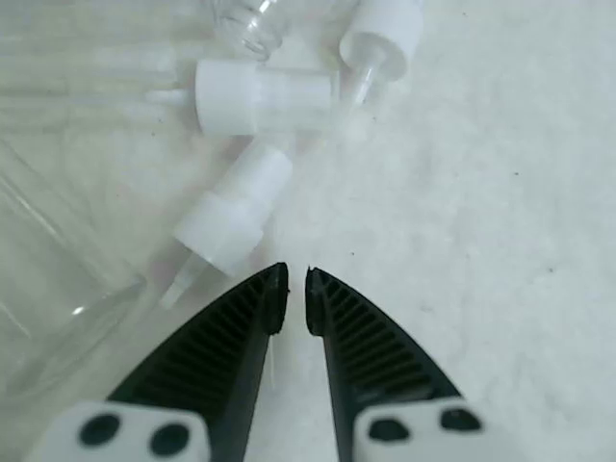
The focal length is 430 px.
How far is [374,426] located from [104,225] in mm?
127

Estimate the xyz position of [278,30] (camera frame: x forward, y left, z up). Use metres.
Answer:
(0.171, 0.015, 0.079)

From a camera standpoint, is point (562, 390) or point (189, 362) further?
point (562, 390)

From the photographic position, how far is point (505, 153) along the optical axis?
180mm

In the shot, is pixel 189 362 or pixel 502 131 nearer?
pixel 189 362

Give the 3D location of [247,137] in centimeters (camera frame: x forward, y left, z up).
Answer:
(16.8, 2.7, 3.7)

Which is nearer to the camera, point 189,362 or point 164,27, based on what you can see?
point 189,362

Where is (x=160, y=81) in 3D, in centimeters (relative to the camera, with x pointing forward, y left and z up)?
(16.6, 6.0, 5.7)

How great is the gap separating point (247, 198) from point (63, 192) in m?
0.07

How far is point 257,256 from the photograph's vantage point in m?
0.16

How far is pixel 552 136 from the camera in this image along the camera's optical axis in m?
0.18

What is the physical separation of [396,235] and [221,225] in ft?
0.22

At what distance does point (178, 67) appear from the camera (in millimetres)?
167

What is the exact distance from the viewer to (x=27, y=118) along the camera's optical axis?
0.517ft

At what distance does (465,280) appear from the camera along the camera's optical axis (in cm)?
17.1

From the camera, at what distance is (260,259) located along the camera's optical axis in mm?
163

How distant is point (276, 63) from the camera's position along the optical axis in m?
0.17

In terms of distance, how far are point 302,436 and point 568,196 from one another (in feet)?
0.46

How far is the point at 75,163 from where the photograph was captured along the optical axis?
0.531 feet

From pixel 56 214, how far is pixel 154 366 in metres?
0.09
